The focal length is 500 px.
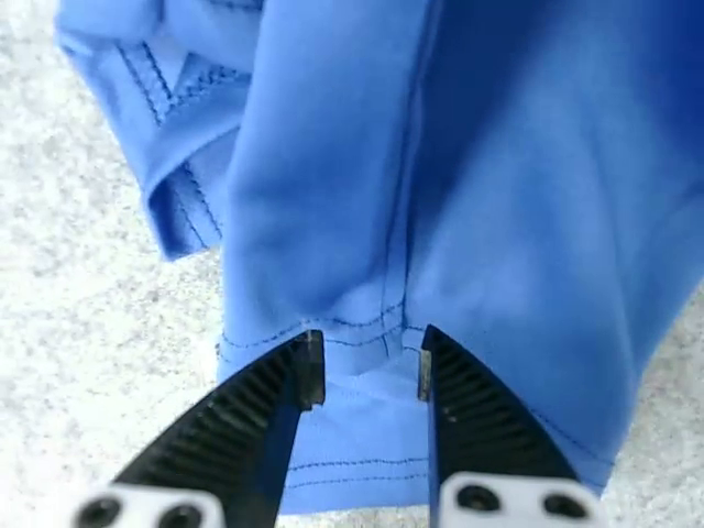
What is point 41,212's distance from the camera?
0.14m

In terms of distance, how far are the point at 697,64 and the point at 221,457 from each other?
14.0cm

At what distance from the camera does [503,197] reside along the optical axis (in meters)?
0.14

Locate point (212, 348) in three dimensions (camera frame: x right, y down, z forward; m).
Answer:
(-0.040, 0.027, 0.156)

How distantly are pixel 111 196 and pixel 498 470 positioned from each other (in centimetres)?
11.7

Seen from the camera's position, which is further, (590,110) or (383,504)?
(383,504)

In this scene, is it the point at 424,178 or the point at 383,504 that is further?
the point at 383,504

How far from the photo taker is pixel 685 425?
166 millimetres

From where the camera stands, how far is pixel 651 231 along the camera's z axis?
0.14 meters

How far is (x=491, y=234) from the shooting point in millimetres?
141

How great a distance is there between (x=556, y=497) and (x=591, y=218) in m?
0.09

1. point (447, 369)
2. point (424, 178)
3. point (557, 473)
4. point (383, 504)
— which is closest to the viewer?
point (557, 473)

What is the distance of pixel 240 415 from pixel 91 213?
3.11 inches

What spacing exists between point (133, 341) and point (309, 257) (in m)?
0.07

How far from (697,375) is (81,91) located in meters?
0.20

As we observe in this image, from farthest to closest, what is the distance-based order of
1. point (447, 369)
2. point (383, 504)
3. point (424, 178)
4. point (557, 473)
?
point (383, 504) → point (424, 178) → point (447, 369) → point (557, 473)

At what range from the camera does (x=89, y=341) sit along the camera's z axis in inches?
6.15

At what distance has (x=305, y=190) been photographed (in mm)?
121

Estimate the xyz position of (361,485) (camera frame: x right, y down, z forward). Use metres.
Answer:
(0.007, 0.074, 0.165)

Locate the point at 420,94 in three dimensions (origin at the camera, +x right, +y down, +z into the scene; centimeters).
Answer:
(2.0, -4.1, 12.3)

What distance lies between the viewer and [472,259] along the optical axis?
143 millimetres

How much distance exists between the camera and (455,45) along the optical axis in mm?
122
